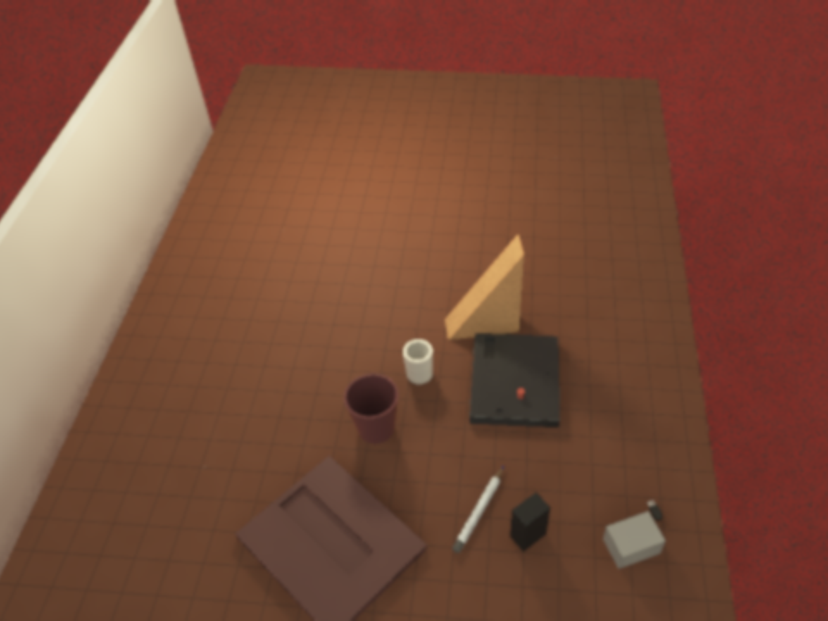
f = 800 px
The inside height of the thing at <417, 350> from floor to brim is 44 millimeters.
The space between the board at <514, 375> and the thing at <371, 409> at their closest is 99 millimeters.
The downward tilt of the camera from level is 48°.
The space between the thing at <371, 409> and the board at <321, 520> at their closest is 49 millimeters.
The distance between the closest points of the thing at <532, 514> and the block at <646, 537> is 69 millimeters.
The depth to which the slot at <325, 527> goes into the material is 7 millimeters.
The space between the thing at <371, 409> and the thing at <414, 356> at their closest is 56 millimeters.
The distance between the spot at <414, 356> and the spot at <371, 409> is 103 millimeters.
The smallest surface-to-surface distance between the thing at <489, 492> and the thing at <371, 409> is 149 millimeters.
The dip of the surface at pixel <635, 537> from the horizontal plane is 0°.
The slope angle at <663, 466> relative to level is 0°.
